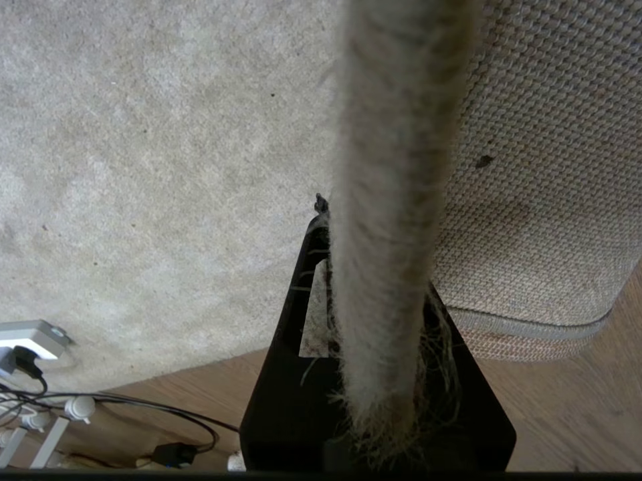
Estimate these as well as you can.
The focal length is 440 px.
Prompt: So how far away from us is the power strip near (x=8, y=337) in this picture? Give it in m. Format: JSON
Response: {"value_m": 0.544}

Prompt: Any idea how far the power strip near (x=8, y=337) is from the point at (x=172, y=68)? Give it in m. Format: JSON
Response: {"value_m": 0.494}

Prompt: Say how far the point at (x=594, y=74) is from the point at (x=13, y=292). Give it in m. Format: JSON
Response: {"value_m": 0.587}

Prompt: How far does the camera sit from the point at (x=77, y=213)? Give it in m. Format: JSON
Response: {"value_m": 0.360}

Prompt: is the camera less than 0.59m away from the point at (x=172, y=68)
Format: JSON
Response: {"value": true}

